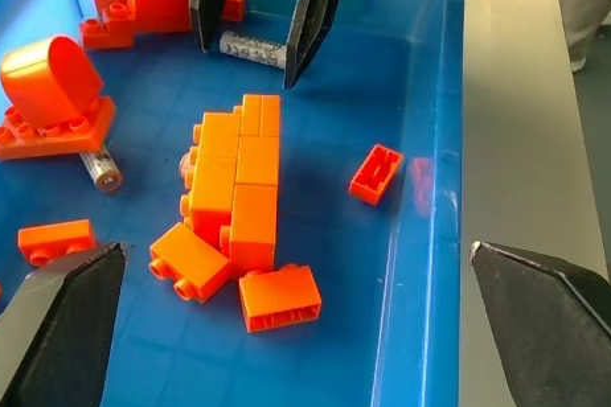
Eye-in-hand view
Jaw opening for the orange brick at (x=185, y=259)?
0.8 inches
Which has more distance from the camera: the orange brick at (x=185, y=259) or the battery at (x=101, y=165)?
The battery
Estimate the physical length of the orange brick at (x=185, y=259) from the picture.
1.2 inches
